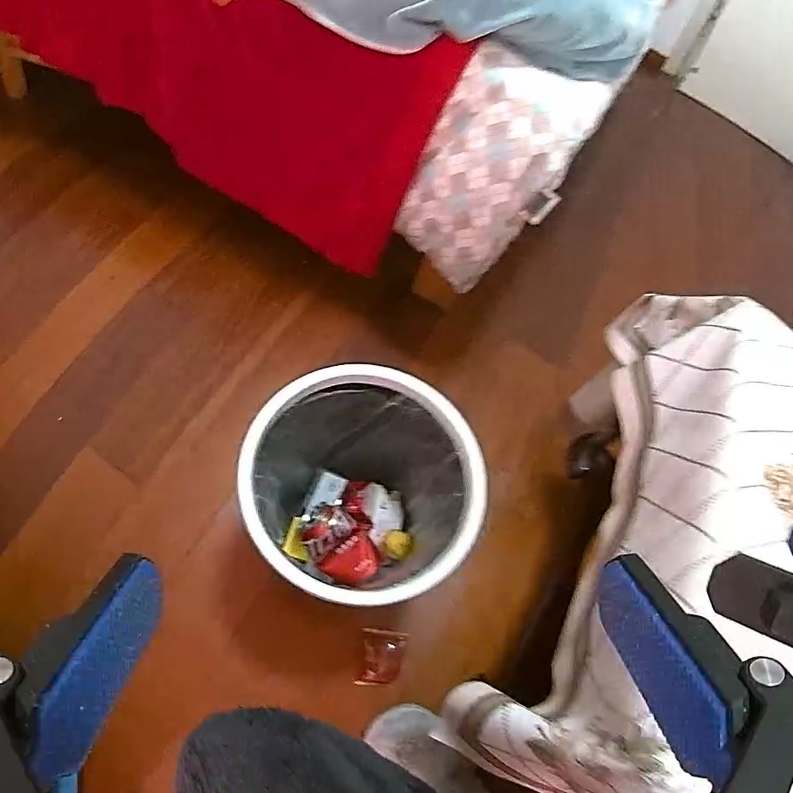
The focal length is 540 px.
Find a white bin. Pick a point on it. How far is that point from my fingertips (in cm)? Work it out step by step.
Where the fingertips would meet: pixel (376, 541), depth ≈ 13.1 cm
White bin: pixel (258, 500), depth ≈ 52.0 cm
Ahead = object depth - fingertip depth = 52.0 - 13.1 = 38.9 cm
Right of the fingertips ≈ -11.9 cm
Down from the fingertips ≈ 6.4 cm
Total distance = √(ahead² + right² + down²) = √(38.9² + (-11.9)² + 6.4²) = 41.2 cm
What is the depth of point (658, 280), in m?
1.169
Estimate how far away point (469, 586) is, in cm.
76.7
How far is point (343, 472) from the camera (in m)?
0.722
